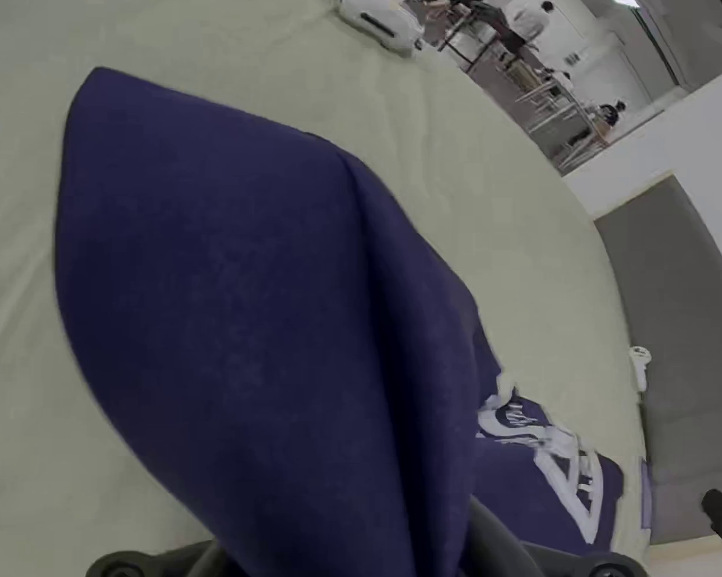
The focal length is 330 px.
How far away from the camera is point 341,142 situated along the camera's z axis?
30.7 centimetres

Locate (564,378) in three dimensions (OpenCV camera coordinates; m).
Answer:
(0.279, 0.121, 0.386)

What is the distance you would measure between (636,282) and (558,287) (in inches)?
24.44

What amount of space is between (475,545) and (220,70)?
1.230 feet

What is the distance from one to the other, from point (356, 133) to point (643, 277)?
39.12 inches

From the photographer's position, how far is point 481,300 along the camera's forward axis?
0.33 meters

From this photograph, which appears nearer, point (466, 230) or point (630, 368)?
point (466, 230)

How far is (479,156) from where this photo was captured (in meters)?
0.51

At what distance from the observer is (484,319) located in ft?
1.06

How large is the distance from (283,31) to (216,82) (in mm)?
189

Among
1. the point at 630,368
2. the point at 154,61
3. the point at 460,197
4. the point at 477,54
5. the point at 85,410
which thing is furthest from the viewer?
the point at 477,54

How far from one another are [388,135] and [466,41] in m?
2.88

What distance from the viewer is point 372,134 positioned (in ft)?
1.12

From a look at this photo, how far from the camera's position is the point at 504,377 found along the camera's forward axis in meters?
0.30

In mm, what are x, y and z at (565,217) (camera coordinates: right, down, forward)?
(511, -186, 720)

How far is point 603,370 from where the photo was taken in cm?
49.8

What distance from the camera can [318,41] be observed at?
388mm

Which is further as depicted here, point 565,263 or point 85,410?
point 565,263

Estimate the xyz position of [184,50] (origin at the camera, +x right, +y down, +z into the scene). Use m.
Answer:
(-0.176, -0.241, 0.246)

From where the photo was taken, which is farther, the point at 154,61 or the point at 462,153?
the point at 462,153

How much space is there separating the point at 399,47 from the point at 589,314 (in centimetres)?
62.4

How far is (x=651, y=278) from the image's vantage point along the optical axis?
2.472 feet

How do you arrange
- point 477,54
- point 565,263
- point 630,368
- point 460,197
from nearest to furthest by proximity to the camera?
point 460,197 → point 565,263 → point 630,368 → point 477,54
